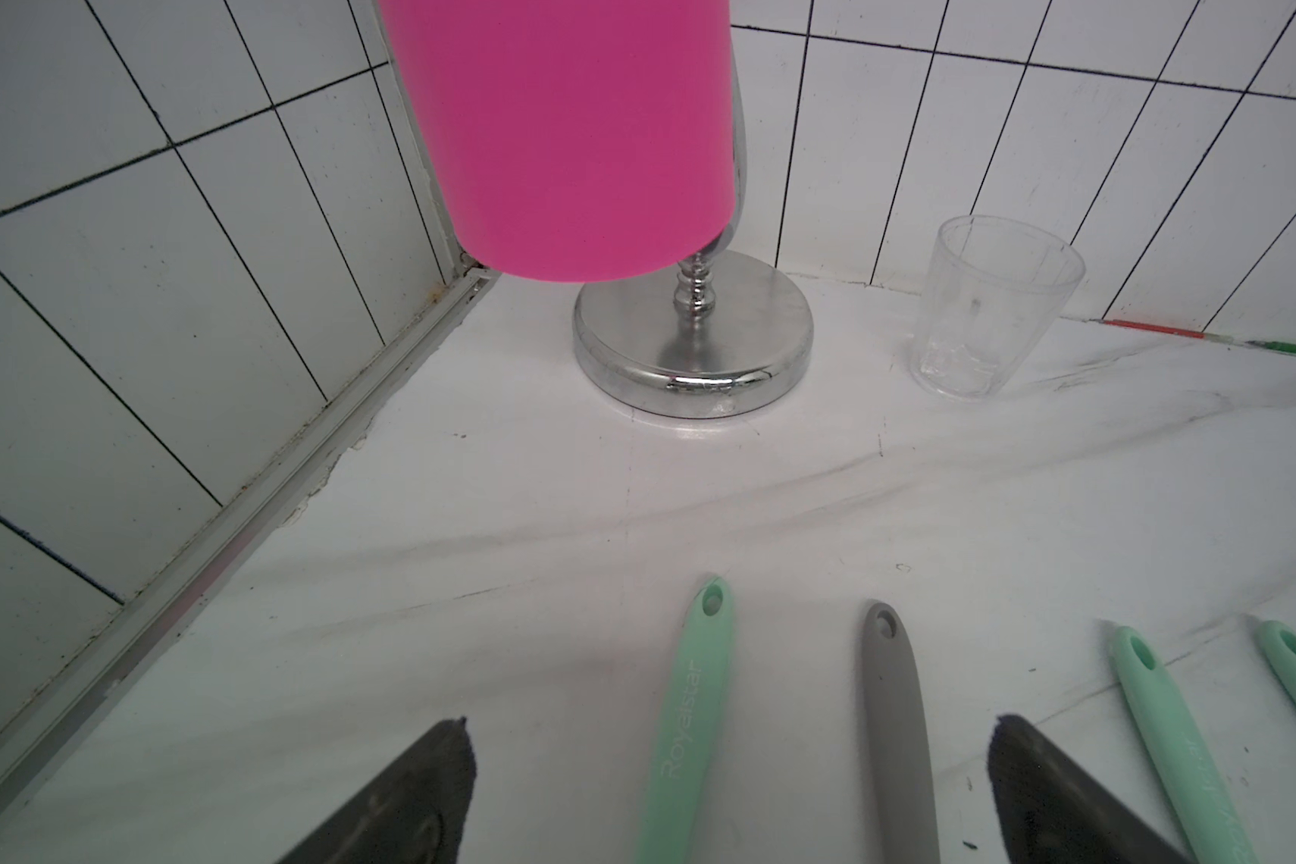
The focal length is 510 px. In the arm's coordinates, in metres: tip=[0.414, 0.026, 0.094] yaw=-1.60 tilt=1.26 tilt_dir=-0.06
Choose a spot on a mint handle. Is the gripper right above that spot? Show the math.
Mint handle: at (688, 702)
Spot straight below the gripper: (699, 833)
Gap right in the picture: about -0.004 m
Gap up in the picture: about 0.033 m
Picture right, in the arm's axes = (cos(yaw), sin(yaw)) = (cos(-1.60), sin(-1.60)) = (-0.029, -1.000)
Picture up, in the arm's axes = (-sin(yaw), cos(yaw)) = (1.000, -0.029)
Move = gap right * picture right + gap up * picture up = -0.004 * (-0.029, -1.000) + 0.033 * (1.000, -0.029) = (0.033, 0.003) m
Target = tip + move = (0.414, 0.026) + (0.033, 0.003) = (0.447, 0.029) m
Length of the move = sqrt(0.033^2 + 0.003^2) = 0.033 m
Lined up (within 0.02 m)? 0.033 >= 0.02, so no
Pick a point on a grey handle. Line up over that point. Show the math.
Grey handle: at (900, 717)
Spot straight below the gripper: (699, 833)
Gap right in the picture: about 0.066 m
Gap up in the picture: about 0.029 m
Picture right, in the arm's axes = (cos(yaw), sin(yaw)) = (cos(-1.60), sin(-1.60)) = (-0.029, -1.000)
Picture up, in the arm's axes = (-sin(yaw), cos(yaw)) = (1.000, -0.029)
Move = gap right * picture right + gap up * picture up = 0.066 * (-0.029, -1.000) + 0.029 * (1.000, -0.029) = (0.027, -0.067) m
Target = tip + move = (0.414, 0.026) + (0.027, -0.067) = (0.441, -0.041) m
Length of the move = sqrt(0.027^2 + (-0.067)^2) = 0.072 m
Lined up before moving (within 0.02 m)? 0.072 >= 0.02, so no
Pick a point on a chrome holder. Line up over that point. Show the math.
Chrome holder: at (694, 347)
Spot straight below the gripper: (699, 833)
Gap right in the picture: about -0.008 m
Gap up in the picture: about 0.201 m
Picture right, in the arm's axes = (cos(yaw), sin(yaw)) = (cos(-1.60), sin(-1.60)) = (-0.029, -1.000)
Picture up, in the arm's axes = (-sin(yaw), cos(yaw)) = (1.000, -0.029)
Move = gap right * picture right + gap up * picture up = -0.008 * (-0.029, -1.000) + 0.201 * (1.000, -0.029) = (0.201, 0.002) m
Target = tip + move = (0.414, 0.026) + (0.201, 0.002) = (0.615, 0.028) m
Length of the move = sqrt(0.201^2 + 0.002^2) = 0.201 m
Lined up before moving (within 0.02 m)? 0.201 >= 0.02, so no
